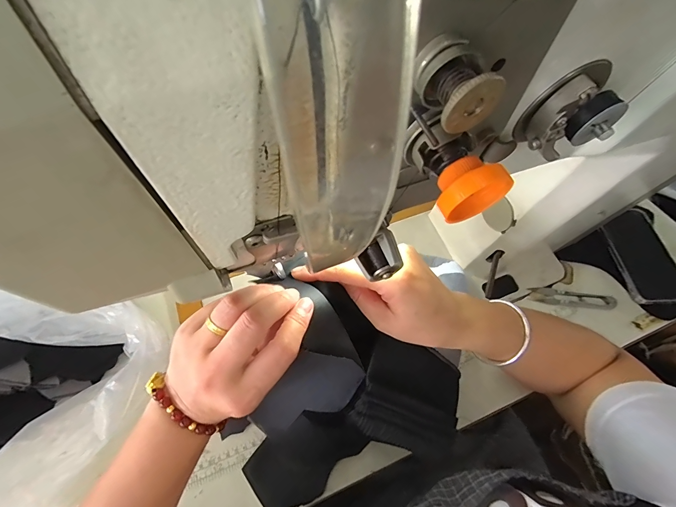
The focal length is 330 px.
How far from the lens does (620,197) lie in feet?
1.705

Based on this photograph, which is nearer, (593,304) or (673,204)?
(593,304)

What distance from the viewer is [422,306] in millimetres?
248

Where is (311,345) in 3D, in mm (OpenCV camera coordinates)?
(-20, 72, 253)

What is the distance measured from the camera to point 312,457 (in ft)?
1.103

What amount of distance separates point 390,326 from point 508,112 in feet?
0.584

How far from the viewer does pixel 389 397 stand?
0.986 ft

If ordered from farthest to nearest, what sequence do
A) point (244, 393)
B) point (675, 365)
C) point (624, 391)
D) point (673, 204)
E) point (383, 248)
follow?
point (675, 365) → point (673, 204) → point (624, 391) → point (244, 393) → point (383, 248)

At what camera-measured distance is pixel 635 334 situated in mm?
447

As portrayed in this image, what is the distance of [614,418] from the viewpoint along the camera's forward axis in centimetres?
27.7

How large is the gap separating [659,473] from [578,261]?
1.133 ft

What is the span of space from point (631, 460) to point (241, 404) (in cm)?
30.3

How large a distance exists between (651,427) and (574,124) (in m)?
0.267

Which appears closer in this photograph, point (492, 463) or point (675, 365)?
point (492, 463)

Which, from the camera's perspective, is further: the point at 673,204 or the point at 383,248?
the point at 673,204

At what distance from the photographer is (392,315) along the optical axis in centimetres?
25.7

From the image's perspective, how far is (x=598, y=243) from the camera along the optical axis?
514 mm

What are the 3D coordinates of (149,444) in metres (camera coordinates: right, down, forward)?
(-0.136, 0.138, 0.235)

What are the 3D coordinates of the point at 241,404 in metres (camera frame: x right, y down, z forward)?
(-0.060, 0.094, 0.204)

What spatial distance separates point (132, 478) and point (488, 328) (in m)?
0.297

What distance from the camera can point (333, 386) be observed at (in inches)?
10.07

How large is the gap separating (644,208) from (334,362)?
62.4 centimetres

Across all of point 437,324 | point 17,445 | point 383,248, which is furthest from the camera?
point 17,445
